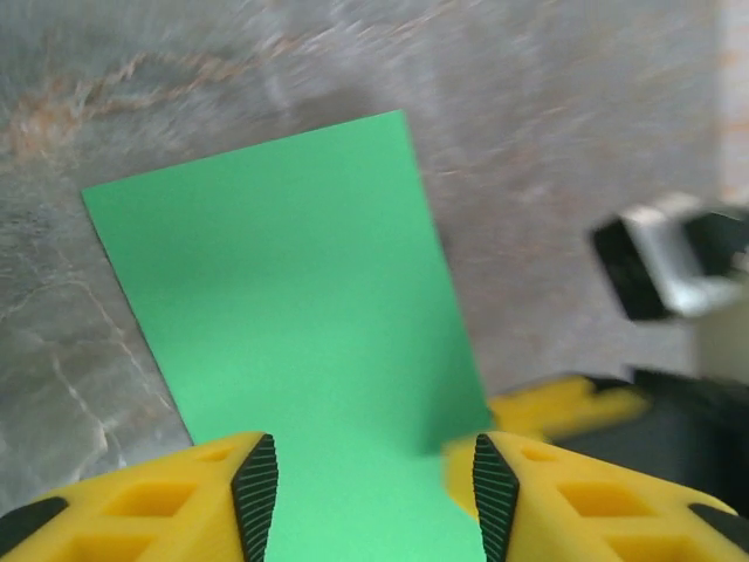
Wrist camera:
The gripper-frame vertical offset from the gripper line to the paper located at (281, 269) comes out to 1.4 cm up.
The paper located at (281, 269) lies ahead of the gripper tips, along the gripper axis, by 5.8 cm.
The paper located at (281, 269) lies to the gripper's left.
